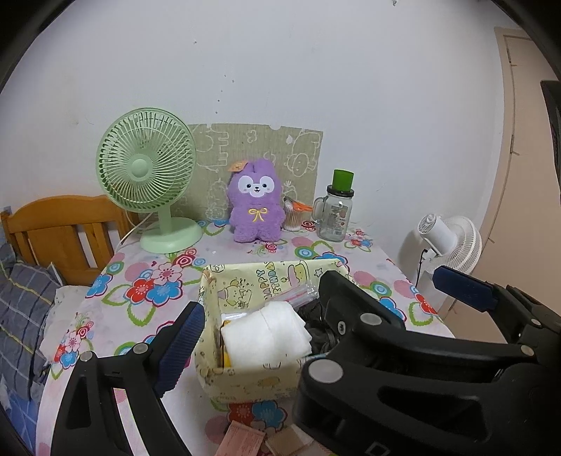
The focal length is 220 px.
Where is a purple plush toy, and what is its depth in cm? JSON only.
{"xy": [256, 202], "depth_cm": 50.3}
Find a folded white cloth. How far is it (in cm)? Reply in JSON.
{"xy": [267, 337], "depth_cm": 20.7}
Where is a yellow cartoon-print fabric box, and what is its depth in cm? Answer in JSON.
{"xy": [245, 379], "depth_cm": 15.4}
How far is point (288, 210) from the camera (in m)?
0.574
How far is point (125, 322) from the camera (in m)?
0.267
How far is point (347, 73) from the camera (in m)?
0.466
